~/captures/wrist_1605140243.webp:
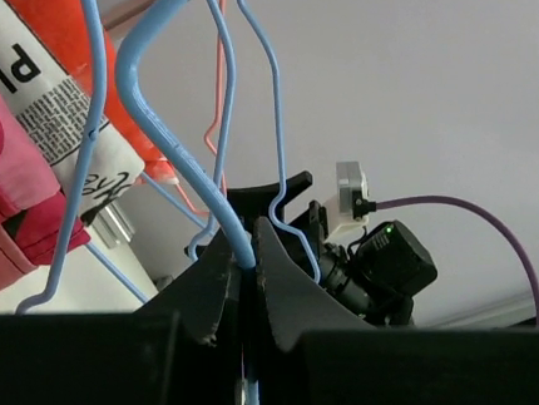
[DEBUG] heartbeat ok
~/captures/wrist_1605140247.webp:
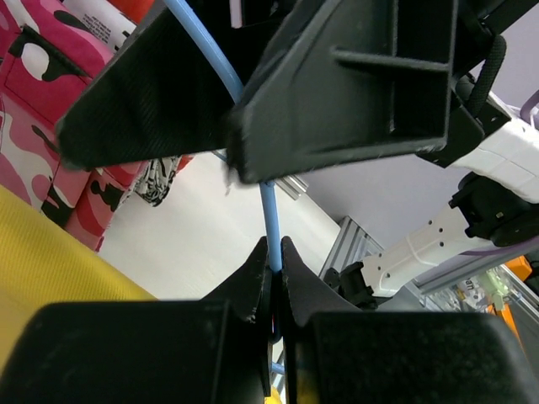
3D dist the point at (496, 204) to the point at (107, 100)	445 mm
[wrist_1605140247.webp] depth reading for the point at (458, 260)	829 mm
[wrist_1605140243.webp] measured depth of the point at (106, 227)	784 mm
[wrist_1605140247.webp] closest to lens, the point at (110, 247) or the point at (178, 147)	the point at (178, 147)
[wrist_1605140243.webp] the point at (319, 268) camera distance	471 mm
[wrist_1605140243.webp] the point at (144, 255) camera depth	930 mm
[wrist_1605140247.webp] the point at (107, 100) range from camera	93 mm
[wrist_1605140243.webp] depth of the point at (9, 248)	238 mm
